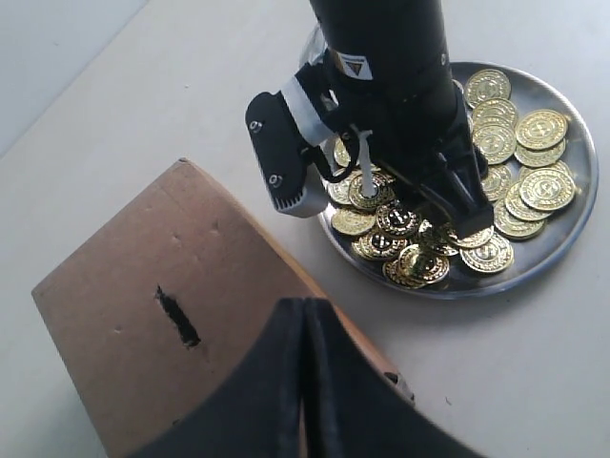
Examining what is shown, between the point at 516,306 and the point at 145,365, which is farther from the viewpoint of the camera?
the point at 516,306

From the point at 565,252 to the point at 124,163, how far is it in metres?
0.407

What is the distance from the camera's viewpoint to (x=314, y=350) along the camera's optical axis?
90 millimetres

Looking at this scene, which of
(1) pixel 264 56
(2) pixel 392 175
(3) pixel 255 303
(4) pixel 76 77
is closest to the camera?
(3) pixel 255 303

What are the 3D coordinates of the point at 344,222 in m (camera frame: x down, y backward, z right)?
(0.012, -0.367, 0.033)

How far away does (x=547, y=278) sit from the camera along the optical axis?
12.40 inches

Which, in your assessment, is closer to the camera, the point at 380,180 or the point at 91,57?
the point at 380,180

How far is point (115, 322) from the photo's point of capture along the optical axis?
0.902 ft

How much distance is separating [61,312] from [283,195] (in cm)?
15.7

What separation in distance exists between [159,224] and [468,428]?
0.229 meters

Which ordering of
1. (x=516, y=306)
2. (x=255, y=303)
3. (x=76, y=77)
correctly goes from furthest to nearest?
(x=76, y=77), (x=516, y=306), (x=255, y=303)

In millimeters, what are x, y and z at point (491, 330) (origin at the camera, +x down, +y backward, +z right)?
(80, -311, 124)

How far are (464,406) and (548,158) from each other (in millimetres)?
184

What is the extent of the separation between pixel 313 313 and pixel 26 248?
47.0cm

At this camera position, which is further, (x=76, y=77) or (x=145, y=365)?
(x=76, y=77)

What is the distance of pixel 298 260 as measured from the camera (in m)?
0.377

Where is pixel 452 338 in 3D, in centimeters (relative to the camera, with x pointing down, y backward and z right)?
(8.7, -31.6, 10.0)

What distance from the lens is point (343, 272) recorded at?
1.184ft

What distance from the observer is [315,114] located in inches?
9.94

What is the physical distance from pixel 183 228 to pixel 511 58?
307mm

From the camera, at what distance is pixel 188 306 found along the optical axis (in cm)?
26.5

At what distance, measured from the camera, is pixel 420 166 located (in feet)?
0.831

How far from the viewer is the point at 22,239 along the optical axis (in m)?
0.487
